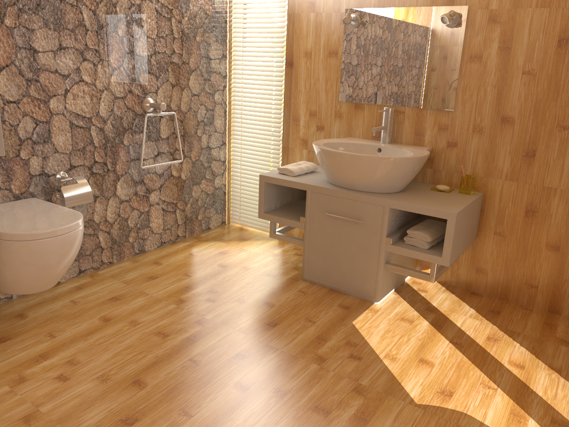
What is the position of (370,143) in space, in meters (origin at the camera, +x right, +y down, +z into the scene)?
(0.49, -0.40, 2.82)

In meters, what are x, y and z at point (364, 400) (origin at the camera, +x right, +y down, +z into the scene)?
(0.30, 0.70, 1.84)

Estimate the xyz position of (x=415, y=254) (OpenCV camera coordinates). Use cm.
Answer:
(64, 20, 241)

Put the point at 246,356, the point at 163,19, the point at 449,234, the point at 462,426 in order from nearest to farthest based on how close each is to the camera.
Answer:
the point at 462,426 < the point at 246,356 < the point at 449,234 < the point at 163,19

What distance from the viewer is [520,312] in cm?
258

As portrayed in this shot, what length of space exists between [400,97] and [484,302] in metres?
1.22

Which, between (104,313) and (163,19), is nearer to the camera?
(104,313)

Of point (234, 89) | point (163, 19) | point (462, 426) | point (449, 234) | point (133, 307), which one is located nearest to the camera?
point (462, 426)

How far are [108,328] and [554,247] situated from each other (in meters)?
2.23

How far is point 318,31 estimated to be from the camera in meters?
2.99

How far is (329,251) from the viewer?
270cm

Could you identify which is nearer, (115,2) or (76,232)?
(76,232)

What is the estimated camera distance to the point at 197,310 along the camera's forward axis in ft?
8.04

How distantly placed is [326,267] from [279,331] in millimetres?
562

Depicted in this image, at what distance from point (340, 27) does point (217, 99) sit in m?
0.97

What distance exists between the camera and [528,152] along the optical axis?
2.48 m

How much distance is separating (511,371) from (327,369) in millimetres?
776

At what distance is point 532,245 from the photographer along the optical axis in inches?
101

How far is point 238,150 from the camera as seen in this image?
3561 millimetres

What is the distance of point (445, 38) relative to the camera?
8.46 ft

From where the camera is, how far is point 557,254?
2.51 metres

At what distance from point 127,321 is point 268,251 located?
1158 mm

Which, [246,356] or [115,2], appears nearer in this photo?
[246,356]
